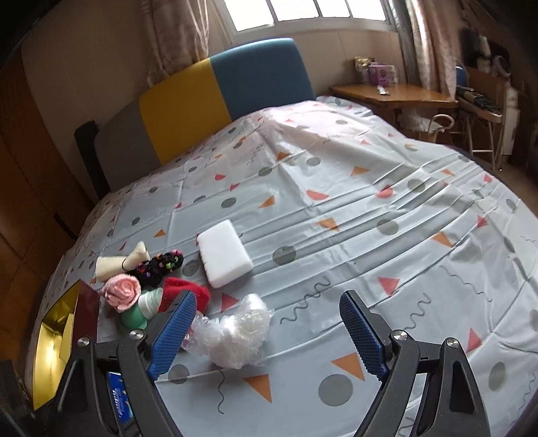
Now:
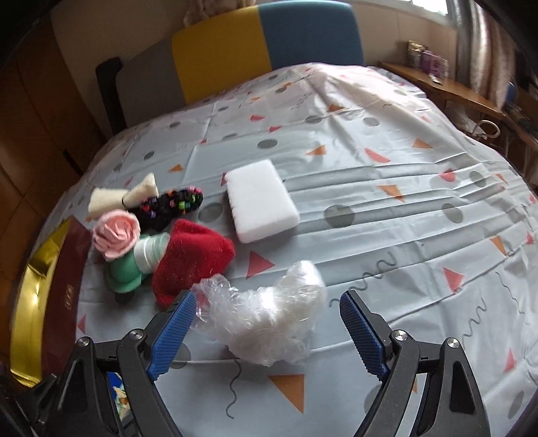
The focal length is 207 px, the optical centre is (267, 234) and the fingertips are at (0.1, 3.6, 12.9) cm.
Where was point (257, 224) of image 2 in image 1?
[222, 273]
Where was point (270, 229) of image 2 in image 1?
[232, 275]
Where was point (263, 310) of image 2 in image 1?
[225, 329]
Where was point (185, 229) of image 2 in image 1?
[172, 284]
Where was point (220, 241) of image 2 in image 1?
[197, 289]
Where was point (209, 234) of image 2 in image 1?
[190, 285]
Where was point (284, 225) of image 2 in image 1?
[241, 270]
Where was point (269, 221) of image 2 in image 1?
[231, 269]
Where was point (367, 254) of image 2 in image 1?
[305, 281]
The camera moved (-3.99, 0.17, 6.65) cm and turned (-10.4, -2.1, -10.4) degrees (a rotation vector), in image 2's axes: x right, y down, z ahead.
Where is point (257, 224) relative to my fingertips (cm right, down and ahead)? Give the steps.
Match in image 1: (222, 273)
Lens distortion: too large to triangulate
Depth: about 17.9 cm
Right of the camera = (x - centre x) * depth / focal length = (257 - 267) * 17.9 / 207 = -0.9 cm
Down from the camera = (y - centre y) * depth / focal length = (224 - 234) * 17.9 / 207 = -0.9 cm
From the fingertips = (right, down, depth) - fingertips = (-0.9, -0.9, 17.9) - (0.1, 3.6, 12.9) = (-1.0, -4.5, 5.0) cm
Would the fingertips close on that exact spot? no
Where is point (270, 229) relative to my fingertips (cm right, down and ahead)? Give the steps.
Match in image 1: (232, 275)
Lens distortion: small
With the camera's turn undone = (232, 275) rotated by (10.4, 2.1, 10.4) degrees = (237, 231)
Disparity in x = 237 - 270 = -33 px
Pixels from centre = 237 - 267 = -30 px
Depth = (focal length * move right - pixels from centre * move ahead) / disparity = (207 * (-3.99) - (-30) * 6.65) / (-33) = (-825.93 - (-199.5)) / (-33) = -626.43 / (-33) = 19.0 cm
Right of the camera = (x - centre x) * depth / focal length = (270 - 267) * 19.0 / 207 = 0.3 cm
Down from the camera = (y - centre y) * depth / focal length = (229 - 234) * 19.0 / 207 = -0.5 cm
From the fingertips = (right, down, depth) - fingertips = (0.3, -0.5, 19.0) - (0.1, 3.6, 12.9) = (0.2, -4.1, 6.1) cm
Would the fingertips close on that exact spot? no
